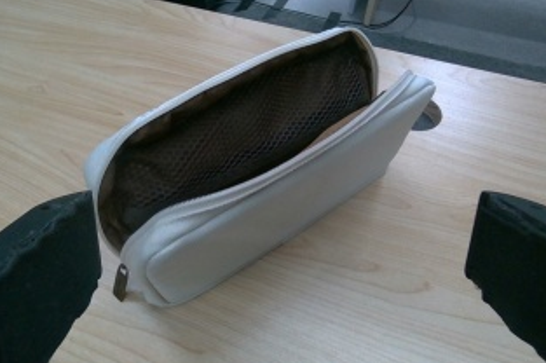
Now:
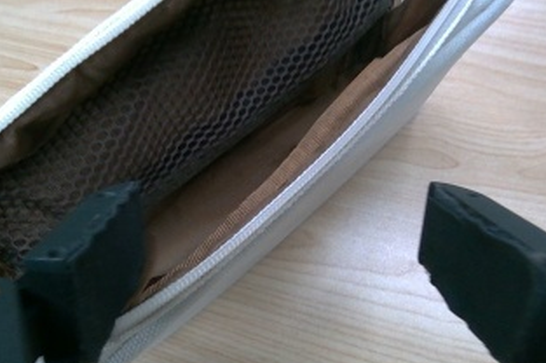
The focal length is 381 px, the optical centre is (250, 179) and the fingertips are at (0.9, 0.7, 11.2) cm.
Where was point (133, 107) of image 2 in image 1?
[217, 124]
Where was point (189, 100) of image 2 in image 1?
[246, 127]
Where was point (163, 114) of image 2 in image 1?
[231, 132]
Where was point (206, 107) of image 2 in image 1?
[255, 134]
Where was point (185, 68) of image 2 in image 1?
[248, 109]
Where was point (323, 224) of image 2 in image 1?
[316, 235]
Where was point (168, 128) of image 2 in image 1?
[232, 141]
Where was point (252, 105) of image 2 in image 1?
[280, 140]
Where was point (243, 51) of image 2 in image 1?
[279, 109]
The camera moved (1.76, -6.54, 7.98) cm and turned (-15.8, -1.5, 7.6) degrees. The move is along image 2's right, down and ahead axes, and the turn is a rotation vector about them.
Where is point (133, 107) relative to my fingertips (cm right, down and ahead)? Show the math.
In image 1: (217, 124)
Lens distortion: small
Without the rotation = (217, 124) rotated by (15.8, 1.5, -7.6) degrees = (210, 15)
Shift in y = 15 - 107 = -92 px
Pixels from centre = 15 - 179 = -164 px
Depth = (focal length * move down - pixels from centre * move ahead) / shift = (381 * (-6.54) - (-164) * 7.98) / (-92) = (-2491.74 - (-1308.72)) / (-92) = -1183.02 / (-92) = 12.9 cm
Right of the camera = (x - centre x) * depth / focal length = (133 - 250) * 12.9 / 381 = -4.0 cm
Down from the camera = (y - centre y) * depth / focal length = (107 - 179) * 12.9 / 381 = -2.4 cm
From the fingertips = (right, down, depth) - fingertips = (-4.0, -2.4, 12.9) - (0.9, 0.7, 11.2) = (-4.9, -3.1, 1.7) cm
Would the fingertips close on that exact spot? no
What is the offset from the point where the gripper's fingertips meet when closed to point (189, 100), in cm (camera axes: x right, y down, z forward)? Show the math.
In image 1: (246, 127)
Lens distortion: small
Without the rotation = (246, 127) rotated by (15.8, 1.5, -7.6) degrees = (241, 14)
Shift in y = 14 - 100 = -86 px
Pixels from centre = 14 - 179 = -165 px
Depth = (focal length * move down - pixels from centre * move ahead) / shift = (381 * (-6.54) - (-165) * 7.98) / (-86) = (-2491.74 - (-1316.7)) / (-86) = -1175.04 / (-86) = 13.7 cm
Right of the camera = (x - centre x) * depth / focal length = (189 - 250) * 13.7 / 381 = -2.2 cm
Down from the camera = (y - centre y) * depth / focal length = (100 - 179) * 13.7 / 381 = -2.8 cm
From the fingertips = (right, down, depth) - fingertips = (-2.2, -2.8, 13.7) - (0.9, 0.7, 11.2) = (-3.1, -3.5, 2.5) cm
Would the fingertips close on that exact spot? no
